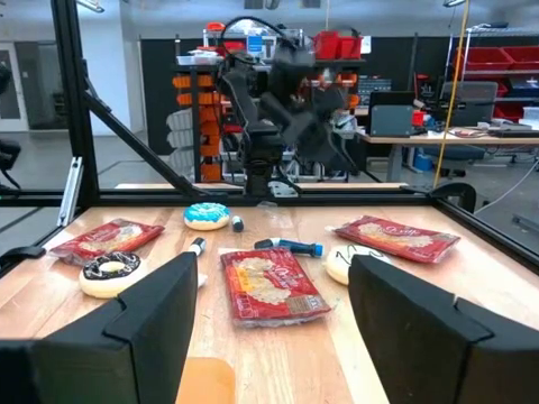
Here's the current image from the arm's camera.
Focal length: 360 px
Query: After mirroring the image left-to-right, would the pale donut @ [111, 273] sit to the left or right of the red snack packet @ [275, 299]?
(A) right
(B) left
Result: (A)
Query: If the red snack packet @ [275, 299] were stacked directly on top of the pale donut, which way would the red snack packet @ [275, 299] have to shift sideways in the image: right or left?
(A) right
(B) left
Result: (B)
